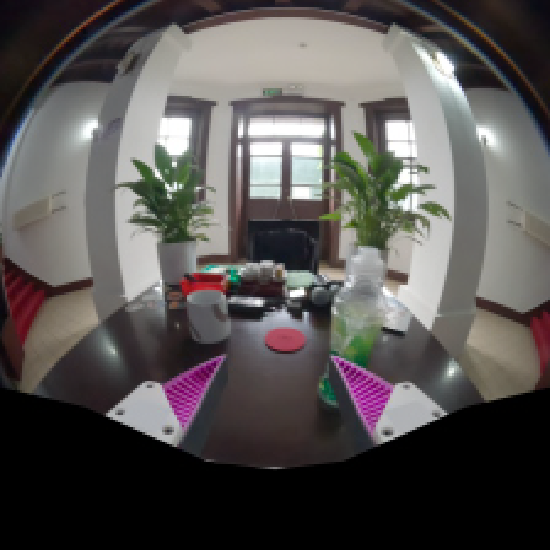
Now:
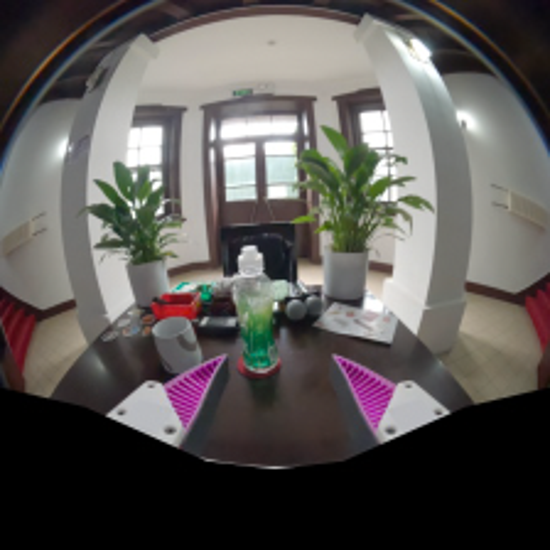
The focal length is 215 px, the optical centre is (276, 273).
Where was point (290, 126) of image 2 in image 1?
[318, 129]
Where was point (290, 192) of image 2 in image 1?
[314, 194]
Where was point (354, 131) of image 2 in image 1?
[380, 138]
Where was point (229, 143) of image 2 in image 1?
[256, 141]
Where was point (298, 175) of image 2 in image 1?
[322, 178]
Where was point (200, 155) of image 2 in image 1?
[227, 150]
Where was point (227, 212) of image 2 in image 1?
[250, 208]
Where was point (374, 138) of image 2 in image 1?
[399, 147]
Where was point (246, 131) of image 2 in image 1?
[274, 130]
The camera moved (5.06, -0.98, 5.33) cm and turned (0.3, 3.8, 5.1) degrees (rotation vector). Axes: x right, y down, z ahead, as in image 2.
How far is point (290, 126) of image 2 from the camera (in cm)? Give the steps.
In image 1: (318, 129)
Lens distortion: too large to triangulate
Depth ≈ 298.0 cm
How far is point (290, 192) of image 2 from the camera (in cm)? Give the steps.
In image 1: (314, 194)
Lens distortion: small
Corrected for the turn = (314, 194) rotated by (-0.3, -3.8, -5.1) degrees = (292, 194)
Parallax in x = 292 - 290 = 2 px, too small to triangulate
Depth ≈ 339.8 cm
